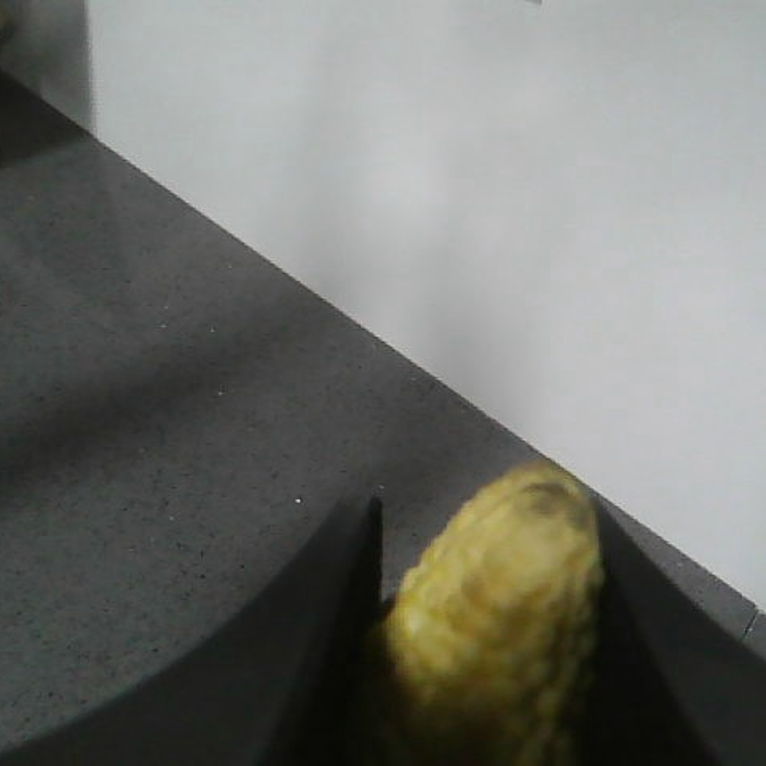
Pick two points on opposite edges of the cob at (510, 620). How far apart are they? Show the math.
Actual size ≈ 2.3 cm
Endpoints: (393, 606), (596, 631)
Size in the image = √((596 − 393)² + (631 − 606)²) = 205 px
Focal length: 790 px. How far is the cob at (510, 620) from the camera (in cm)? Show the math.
Distance = focal length × actual size / size in the image = 790 × 2.3 / 205 = 8.9 cm
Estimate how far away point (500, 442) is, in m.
0.702
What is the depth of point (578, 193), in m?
0.548
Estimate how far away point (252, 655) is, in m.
0.075
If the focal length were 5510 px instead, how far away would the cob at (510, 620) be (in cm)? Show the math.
Distance = focal length × actual size / size in the image = 5510 × 2.3 / 205 = 61.8 cm
